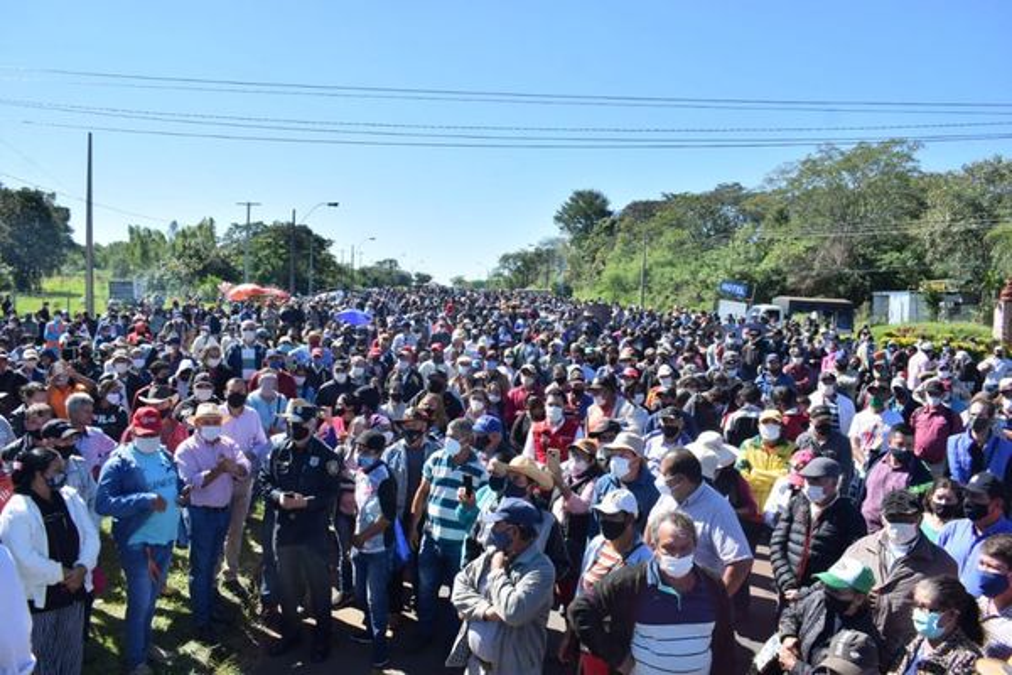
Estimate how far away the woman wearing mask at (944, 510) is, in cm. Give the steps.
Endpoints: (937, 479), (937, 541)
Actual size ≈ 37.0 cm
Size in pixels = 541 − 479 = 62 px
Focal length ≈ 830 px
Distance from the camera = focal length × actual size ÷ size in pixels = 830 × 37.0 ÷ 62 = 495.3 cm
